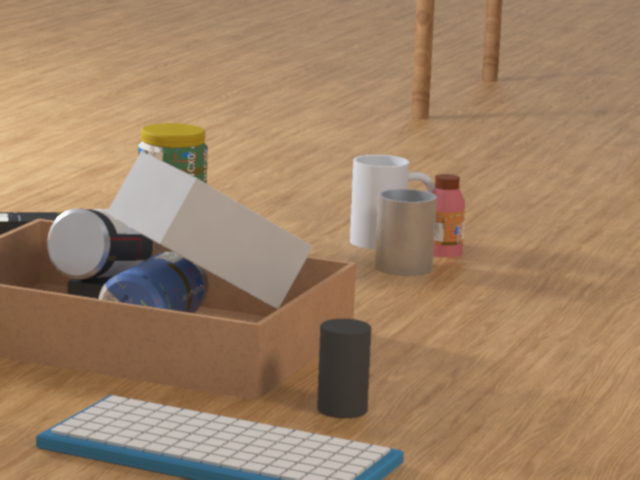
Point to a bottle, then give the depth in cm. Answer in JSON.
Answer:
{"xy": [448, 216], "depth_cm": 266.8}

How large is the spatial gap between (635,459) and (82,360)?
0.559 meters

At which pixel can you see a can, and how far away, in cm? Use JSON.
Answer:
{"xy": [95, 245], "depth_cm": 231.9}

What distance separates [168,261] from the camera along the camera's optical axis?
232.2 cm

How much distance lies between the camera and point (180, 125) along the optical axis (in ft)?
8.793

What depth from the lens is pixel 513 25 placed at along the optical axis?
175.72 inches

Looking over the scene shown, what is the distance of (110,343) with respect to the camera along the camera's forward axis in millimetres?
2183

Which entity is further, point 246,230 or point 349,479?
point 246,230

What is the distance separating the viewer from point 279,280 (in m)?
2.254

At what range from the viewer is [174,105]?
353.0cm

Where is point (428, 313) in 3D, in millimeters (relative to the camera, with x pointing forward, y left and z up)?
(2446, -119, -81)

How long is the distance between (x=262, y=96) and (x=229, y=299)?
49.44 inches

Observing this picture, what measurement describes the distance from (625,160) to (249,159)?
0.556 metres

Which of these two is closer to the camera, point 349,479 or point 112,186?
point 349,479

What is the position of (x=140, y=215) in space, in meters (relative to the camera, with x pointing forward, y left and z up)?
(2.231, 0.180, 0.025)

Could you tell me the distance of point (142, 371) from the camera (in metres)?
2.176

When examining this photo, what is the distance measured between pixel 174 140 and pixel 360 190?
241 mm

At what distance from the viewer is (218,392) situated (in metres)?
2.150

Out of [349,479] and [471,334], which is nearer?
[349,479]
